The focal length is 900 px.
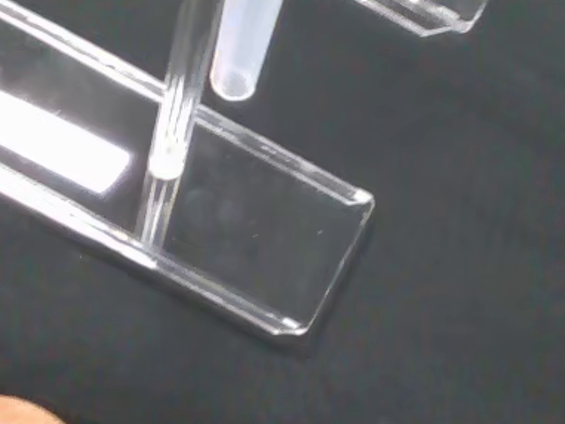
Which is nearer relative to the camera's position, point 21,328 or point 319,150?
point 21,328

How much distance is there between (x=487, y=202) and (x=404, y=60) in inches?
4.35

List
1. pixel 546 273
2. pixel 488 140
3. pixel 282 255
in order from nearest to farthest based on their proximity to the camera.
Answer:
pixel 282 255
pixel 546 273
pixel 488 140

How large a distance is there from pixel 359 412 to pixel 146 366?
0.097 meters

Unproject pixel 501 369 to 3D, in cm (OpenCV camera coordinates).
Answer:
(10.8, 7.8, 43.9)

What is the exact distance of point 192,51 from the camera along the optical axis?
0.381 metres

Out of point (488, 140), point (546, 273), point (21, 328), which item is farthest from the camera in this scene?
point (488, 140)

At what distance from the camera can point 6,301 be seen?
1.297ft

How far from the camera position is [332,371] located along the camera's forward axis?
0.414 meters

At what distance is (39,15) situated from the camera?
1.633ft

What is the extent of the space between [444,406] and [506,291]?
83mm

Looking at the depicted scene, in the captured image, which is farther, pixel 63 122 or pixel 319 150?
pixel 319 150

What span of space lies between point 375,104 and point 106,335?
0.218 m

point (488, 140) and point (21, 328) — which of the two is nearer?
point (21, 328)

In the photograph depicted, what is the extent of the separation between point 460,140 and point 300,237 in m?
0.134

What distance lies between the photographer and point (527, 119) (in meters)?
0.555

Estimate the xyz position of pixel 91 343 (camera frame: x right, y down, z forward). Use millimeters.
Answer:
(-81, 56, 393)

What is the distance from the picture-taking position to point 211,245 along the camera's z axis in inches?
17.21

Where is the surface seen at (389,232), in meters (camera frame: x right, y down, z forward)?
(0.056, 0.010, 0.473)

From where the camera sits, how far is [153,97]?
484 mm

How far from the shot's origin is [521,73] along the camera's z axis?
580 mm

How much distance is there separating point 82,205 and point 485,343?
8.15 inches

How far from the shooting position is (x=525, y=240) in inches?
19.46
